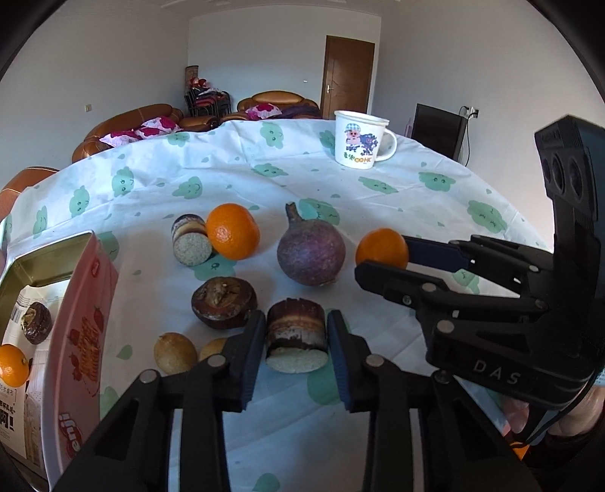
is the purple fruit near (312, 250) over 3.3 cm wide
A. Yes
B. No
A

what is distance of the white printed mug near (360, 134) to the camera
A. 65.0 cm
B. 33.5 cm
B

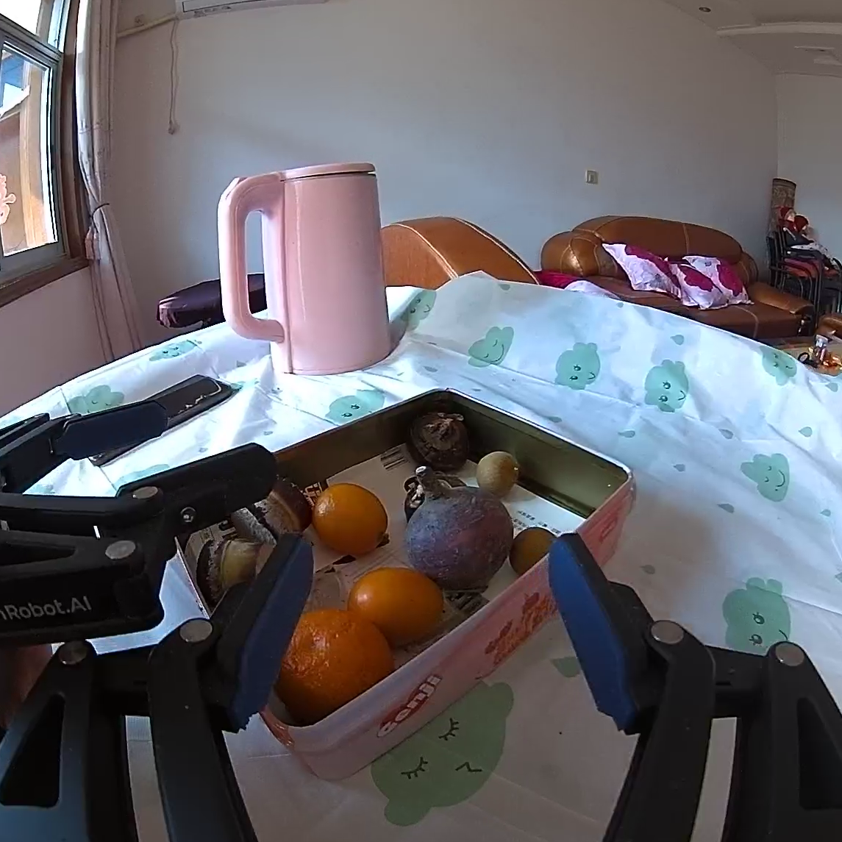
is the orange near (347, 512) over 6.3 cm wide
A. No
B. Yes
A

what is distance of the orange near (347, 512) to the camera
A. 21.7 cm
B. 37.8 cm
A

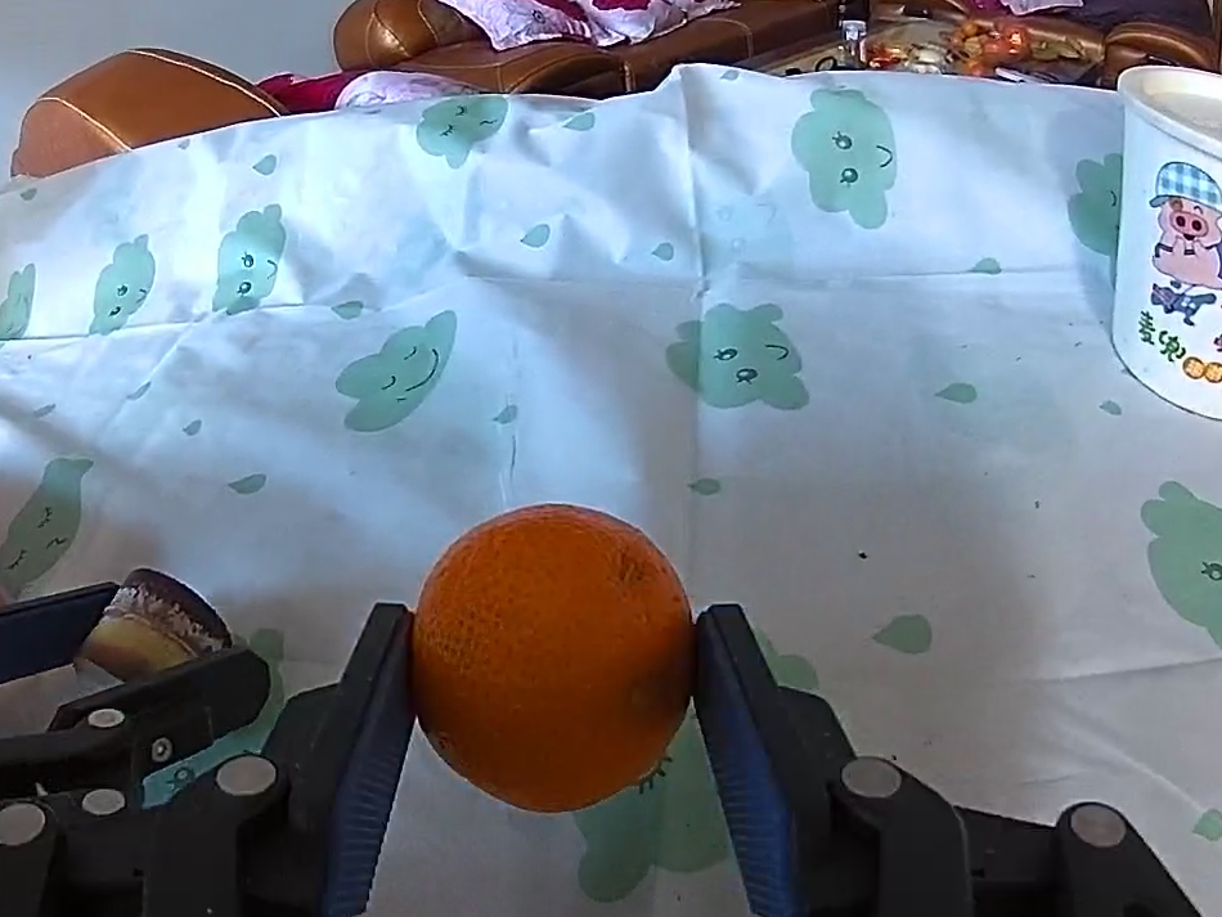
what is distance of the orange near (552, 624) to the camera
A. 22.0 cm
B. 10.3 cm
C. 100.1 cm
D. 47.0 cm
B

